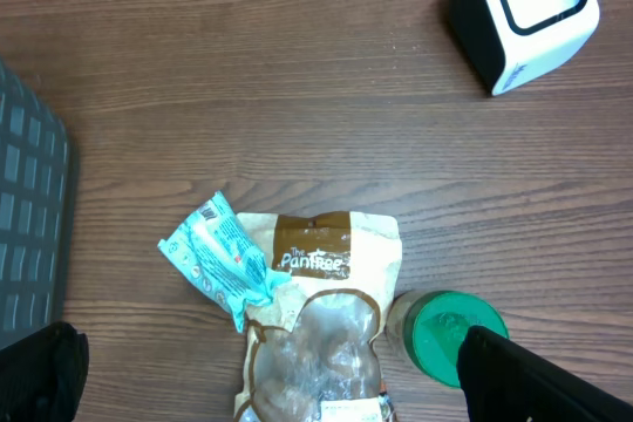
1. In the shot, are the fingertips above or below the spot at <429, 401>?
The fingertips appear above the spot at <429, 401> in the shot.
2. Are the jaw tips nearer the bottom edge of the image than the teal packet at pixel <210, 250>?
Yes.
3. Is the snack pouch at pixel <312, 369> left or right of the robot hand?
Right.
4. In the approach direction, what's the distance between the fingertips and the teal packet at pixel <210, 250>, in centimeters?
Around 21.5 cm forward.
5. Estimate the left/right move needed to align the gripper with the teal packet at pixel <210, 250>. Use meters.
Around 0.045 m left.
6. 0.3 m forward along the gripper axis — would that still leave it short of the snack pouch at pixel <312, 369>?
no
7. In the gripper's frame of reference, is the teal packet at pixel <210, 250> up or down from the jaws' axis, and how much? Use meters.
Move 0.105 m down.
